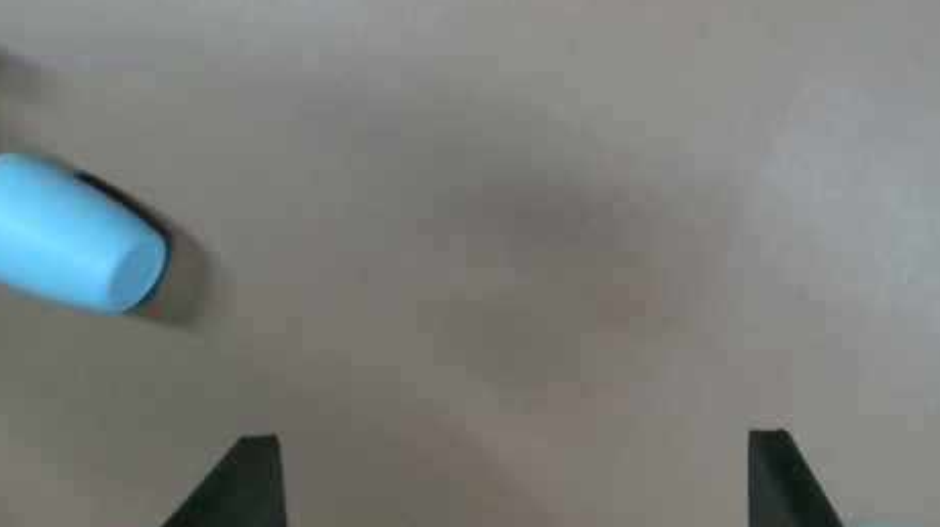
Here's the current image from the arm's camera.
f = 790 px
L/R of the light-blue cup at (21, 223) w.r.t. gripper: Left.
